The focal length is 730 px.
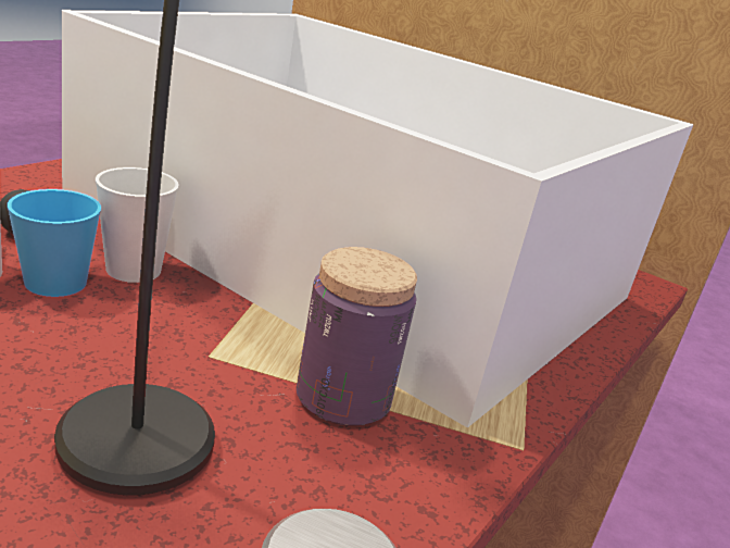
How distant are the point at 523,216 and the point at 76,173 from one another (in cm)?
58.4

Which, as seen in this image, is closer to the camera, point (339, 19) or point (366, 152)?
point (366, 152)

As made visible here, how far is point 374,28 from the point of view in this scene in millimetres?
1226

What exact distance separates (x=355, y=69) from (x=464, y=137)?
7.95 inches

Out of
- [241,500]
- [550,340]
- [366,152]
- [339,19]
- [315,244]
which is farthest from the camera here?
[339,19]

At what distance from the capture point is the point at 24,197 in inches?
27.01

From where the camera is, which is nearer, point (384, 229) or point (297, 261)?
point (384, 229)

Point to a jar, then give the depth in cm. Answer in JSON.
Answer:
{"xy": [355, 335], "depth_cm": 54.9}

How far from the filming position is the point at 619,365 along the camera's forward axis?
30.21 inches

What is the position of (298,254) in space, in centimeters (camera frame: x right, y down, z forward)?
(-6.3, -1.8, 68.9)

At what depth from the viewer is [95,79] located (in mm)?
812

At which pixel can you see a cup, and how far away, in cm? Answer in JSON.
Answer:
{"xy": [129, 218], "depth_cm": 69.7}

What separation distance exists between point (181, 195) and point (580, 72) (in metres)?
0.612

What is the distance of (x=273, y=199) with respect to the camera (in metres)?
0.690

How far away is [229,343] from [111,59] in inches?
13.91

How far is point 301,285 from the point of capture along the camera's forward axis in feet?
2.284

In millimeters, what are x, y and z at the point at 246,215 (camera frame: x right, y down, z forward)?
(-118, -57, 718)

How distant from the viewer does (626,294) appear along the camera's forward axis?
2.995 feet

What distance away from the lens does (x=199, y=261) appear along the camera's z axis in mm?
780
